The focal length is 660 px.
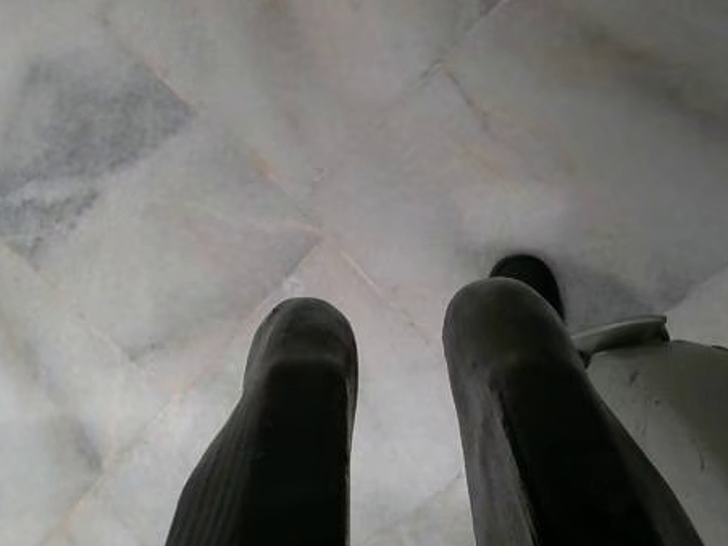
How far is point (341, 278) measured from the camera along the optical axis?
672 mm

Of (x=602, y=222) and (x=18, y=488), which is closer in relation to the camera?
(x=602, y=222)

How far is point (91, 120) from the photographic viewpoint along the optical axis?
2.264 ft

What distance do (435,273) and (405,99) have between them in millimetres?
172

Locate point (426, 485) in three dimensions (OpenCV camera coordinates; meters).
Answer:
(0.066, 0.223, 0.689)

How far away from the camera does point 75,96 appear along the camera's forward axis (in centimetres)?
69.0

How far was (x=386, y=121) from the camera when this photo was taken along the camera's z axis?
0.653m

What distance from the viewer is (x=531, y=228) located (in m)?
0.644

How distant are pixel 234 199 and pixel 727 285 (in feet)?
1.591

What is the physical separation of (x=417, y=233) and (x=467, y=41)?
0.188m

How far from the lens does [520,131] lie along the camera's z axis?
25.13 inches

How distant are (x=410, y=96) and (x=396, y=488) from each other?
1.314ft

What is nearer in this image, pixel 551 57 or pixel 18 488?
pixel 551 57

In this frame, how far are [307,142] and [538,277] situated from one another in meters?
0.260

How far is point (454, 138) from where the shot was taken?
2.118 feet

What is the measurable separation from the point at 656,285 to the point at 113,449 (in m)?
0.595

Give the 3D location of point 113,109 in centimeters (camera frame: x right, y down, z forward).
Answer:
(-25.8, -16.8, 68.5)

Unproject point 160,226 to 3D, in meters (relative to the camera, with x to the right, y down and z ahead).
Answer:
(-0.212, -0.048, 0.691)

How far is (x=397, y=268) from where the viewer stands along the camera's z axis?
0.664m

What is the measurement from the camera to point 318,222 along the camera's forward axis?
2.193ft
